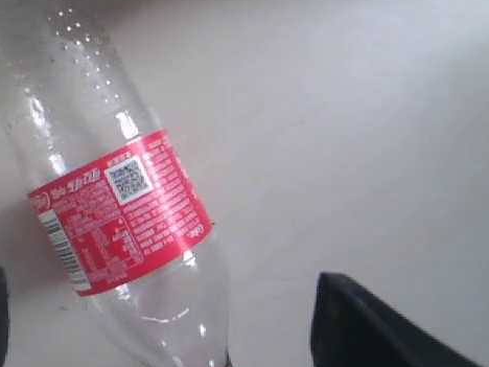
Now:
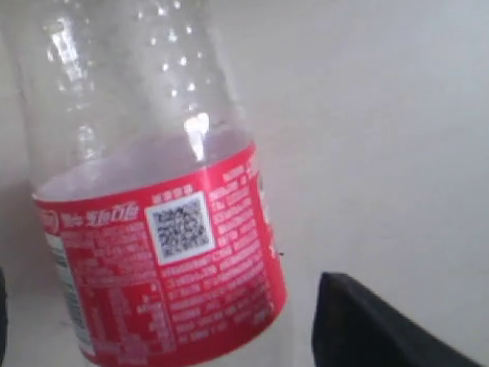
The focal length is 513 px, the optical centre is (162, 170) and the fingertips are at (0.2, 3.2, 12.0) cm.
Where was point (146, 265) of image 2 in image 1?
[112, 207]
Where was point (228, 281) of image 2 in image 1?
[167, 210]
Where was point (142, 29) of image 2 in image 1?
[79, 68]
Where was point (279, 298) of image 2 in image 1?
[206, 224]
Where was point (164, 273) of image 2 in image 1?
[125, 210]
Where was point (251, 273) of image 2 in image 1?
[181, 205]
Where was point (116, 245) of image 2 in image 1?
[90, 199]
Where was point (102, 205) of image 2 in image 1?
[76, 175]
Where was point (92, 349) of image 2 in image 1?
[88, 284]
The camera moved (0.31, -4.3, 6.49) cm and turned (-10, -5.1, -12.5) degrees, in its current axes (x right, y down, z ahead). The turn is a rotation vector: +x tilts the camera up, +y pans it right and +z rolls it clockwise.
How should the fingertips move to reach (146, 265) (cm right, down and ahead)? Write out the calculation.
Match in image 1: (112, 207)
Lens distortion: small
Without the rotation = (112, 207) rotated by (10, 5.1, 12.5) degrees = (160, 111)
Shift in y = 111 - 265 = -154 px
Pixels from centre = 111 - 170 = -59 px
Depth = (focal length · move down - pixels from centre · move ahead) / shift = (513 · (-4.3) - (-59) · 6.49) / (-154) = (-2205.9 - (-382.91)) / (-154) = -1822.99 / (-154) = 11.8 cm
Right of the camera = (x - centre x) · depth / focal length = (146 - 162) · 11.8 / 513 = -0.4 cm
Down from the camera = (y - centre y) · depth / focal length = (265 - 170) · 11.8 / 513 = 2.2 cm
From the fingertips = (right, down, depth) - fingertips = (-0.4, 2.2, 11.8) - (0.2, 3.2, 12.0) = (-0.6, -1.0, -0.2) cm
Between the fingers? yes
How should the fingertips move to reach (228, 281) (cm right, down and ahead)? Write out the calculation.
Match in image 1: (167, 210)
Lens distortion: small
Without the rotation = (167, 210) rotated by (10, 5.1, 12.5) degrees = (214, 126)
Shift in y = 126 - 281 = -155 px
Pixels from centre = 126 - 170 = -44 px
Depth = (focal length · move down - pixels from centre · move ahead) / shift = (513 · (-4.3) - (-44) · 6.49) / (-155) = (-2205.9 - (-285.56)) / (-155) = -1920.34 / (-155) = 12.4 cm
Right of the camera = (x - centre x) · depth / focal length = (228 - 162) · 12.4 / 513 = 1.6 cm
Down from the camera = (y - centre y) · depth / focal length = (281 - 170) · 12.4 / 513 = 2.7 cm
From the fingertips = (right, down, depth) - fingertips = (1.6, 2.7, 12.4) - (0.2, 3.2, 12.0) = (1.4, -0.5, 0.4) cm
Between the fingers? maybe
